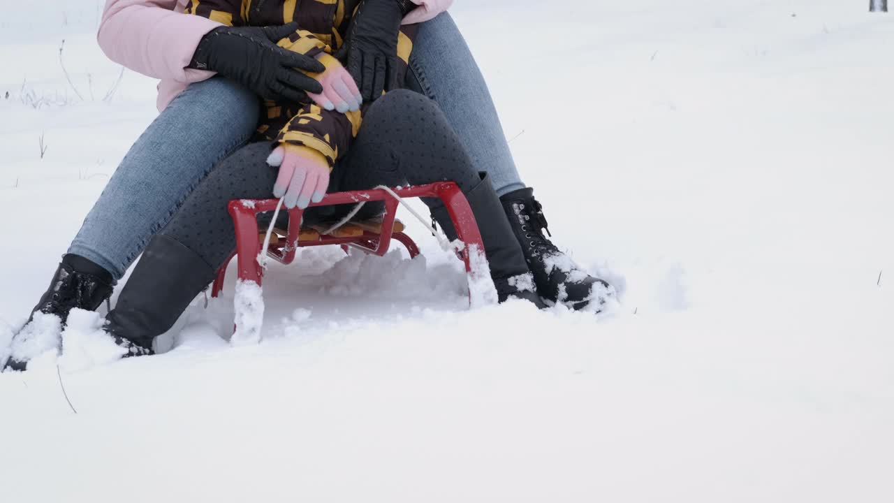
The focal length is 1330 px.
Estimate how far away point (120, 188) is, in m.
2.179
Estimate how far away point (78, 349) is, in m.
1.963
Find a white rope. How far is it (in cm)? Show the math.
Pixel: (348, 217)
Edge pixels: (265, 237), (441, 232)
Apparent size = √((441 - 265)² + (237 - 232)²) = 176 px
Real size ≈ 28.7 cm
Depth = focal length × real size / apparent size = 1330 × 28.7 / 176 = 216.9 cm
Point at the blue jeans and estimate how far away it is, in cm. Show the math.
Pixel: (236, 121)
Edge pixels: (75, 236), (482, 82)
Apparent size = √((482 - 75)² + (236 - 82)²) = 435 px
Real size ≈ 72.9 cm
Depth = focal length × real size / apparent size = 1330 × 72.9 / 435 = 222.9 cm
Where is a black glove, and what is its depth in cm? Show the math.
Pixel: (259, 62)
Edge pixels: (198, 42), (322, 86)
Apparent size = √((322 - 198)² + (86 - 42)²) = 132 px
Real size ≈ 21.4 cm
Depth = focal length × real size / apparent size = 1330 × 21.4 / 132 = 215.6 cm
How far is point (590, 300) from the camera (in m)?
2.193
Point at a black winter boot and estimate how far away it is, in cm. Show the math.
Pixel: (495, 242)
Edge pixels: (466, 193), (538, 307)
Apparent size = √((538 - 466)² + (307 - 193)²) = 135 px
Real size ≈ 22.3 cm
Depth = focal length × real size / apparent size = 1330 × 22.3 / 135 = 219.7 cm
